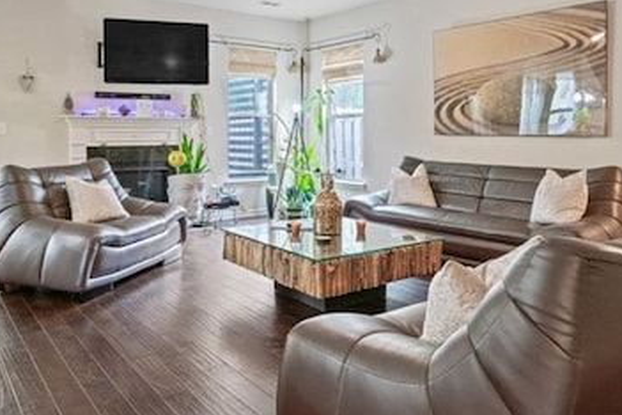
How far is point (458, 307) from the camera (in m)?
1.600
